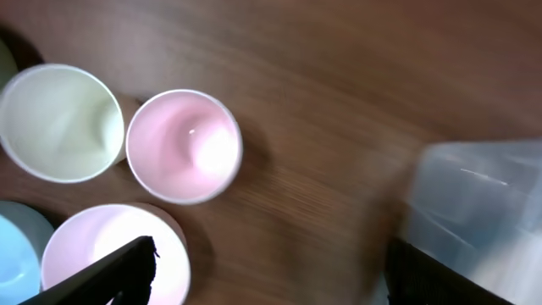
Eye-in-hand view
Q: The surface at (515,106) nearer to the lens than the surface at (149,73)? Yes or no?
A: no
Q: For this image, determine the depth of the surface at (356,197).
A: 288 millimetres from the camera.
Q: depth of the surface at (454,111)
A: Roughly 288 millimetres.
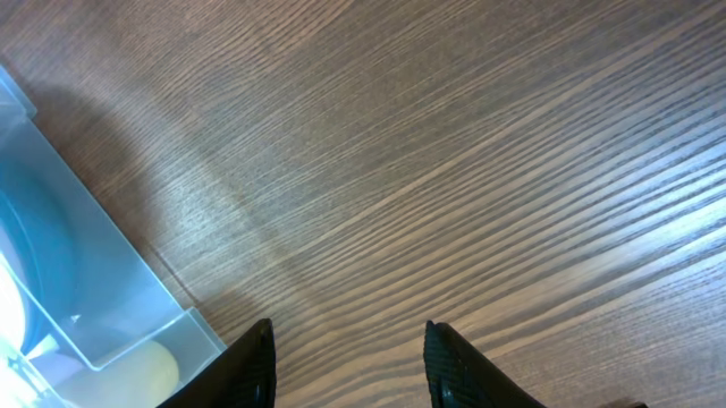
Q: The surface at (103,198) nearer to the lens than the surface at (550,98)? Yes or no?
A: no
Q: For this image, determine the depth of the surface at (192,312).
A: 313 millimetres from the camera.
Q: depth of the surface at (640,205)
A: Roughly 235 millimetres.
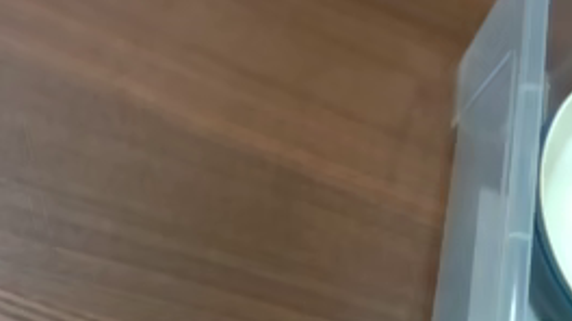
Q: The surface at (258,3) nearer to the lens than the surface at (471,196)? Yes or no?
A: no
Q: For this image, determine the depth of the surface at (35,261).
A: 373 millimetres from the camera.
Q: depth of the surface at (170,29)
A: Roughly 456 millimetres.
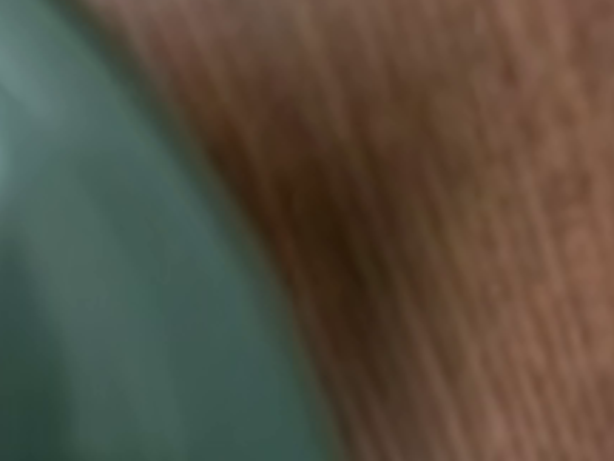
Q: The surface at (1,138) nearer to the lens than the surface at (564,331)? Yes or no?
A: yes
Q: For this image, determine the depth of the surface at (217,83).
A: 96 millimetres from the camera.
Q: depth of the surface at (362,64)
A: Roughly 100 millimetres.
